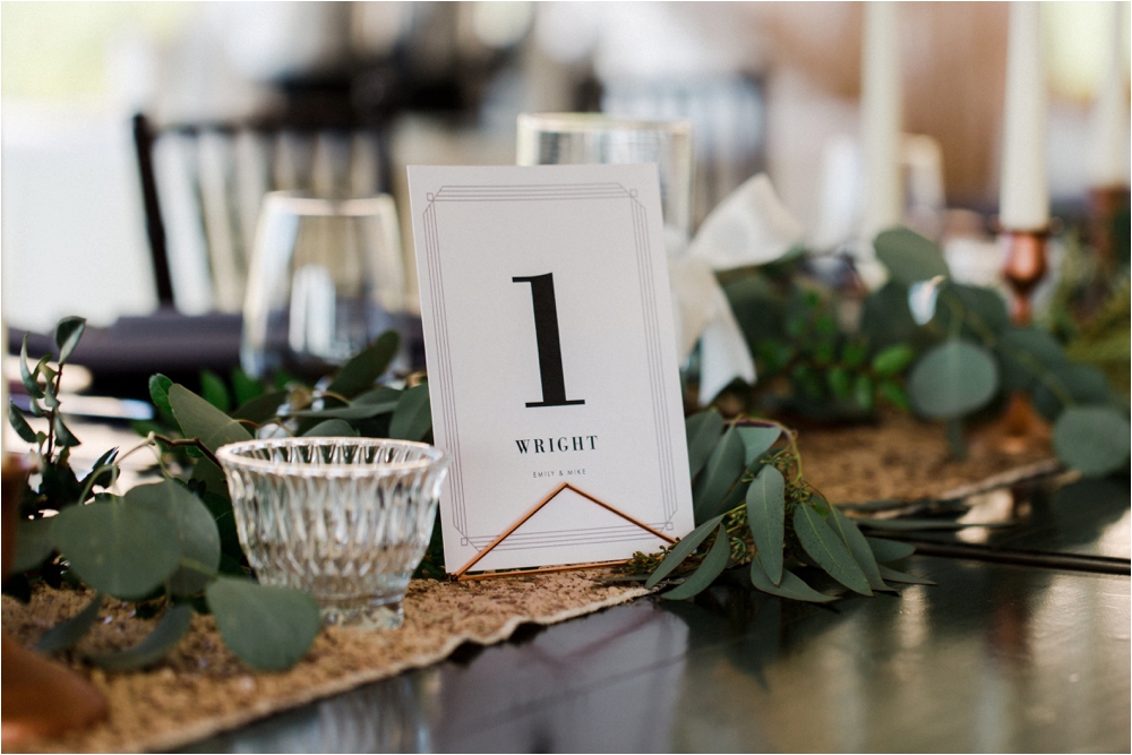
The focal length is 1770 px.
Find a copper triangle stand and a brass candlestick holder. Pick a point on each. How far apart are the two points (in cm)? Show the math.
Copper triangle stand: pixel (551, 568), depth ≈ 65.2 cm
Brass candlestick holder: pixel (1021, 314), depth ≈ 103.8 cm
Gap in the image plane ≈ 29.3 cm
Depth gap = 103.8 - 65.2 = 38.6 cm
Total distance = √(gap in the image plane² + depth gap²) = √(29.3² + 38.6²) = 48.5 cm
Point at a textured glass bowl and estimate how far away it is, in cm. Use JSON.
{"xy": [336, 517], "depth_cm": 55.2}
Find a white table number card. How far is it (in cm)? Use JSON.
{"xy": [551, 361], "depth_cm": 65.8}
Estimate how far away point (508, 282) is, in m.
0.657
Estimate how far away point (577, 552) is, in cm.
65.4
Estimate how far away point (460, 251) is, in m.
0.654
